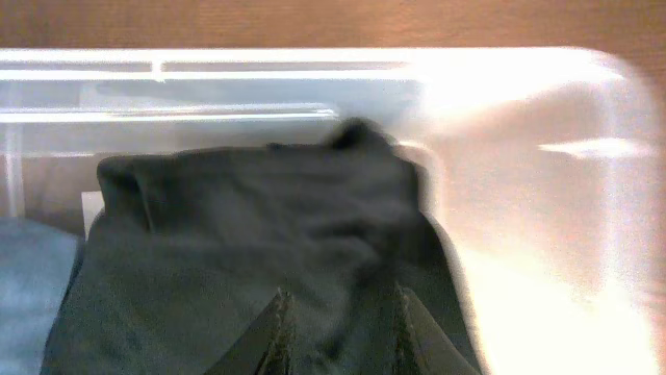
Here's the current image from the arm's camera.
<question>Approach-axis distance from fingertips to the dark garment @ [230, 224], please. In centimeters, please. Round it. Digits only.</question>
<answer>7</answer>
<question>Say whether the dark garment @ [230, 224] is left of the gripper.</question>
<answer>yes</answer>
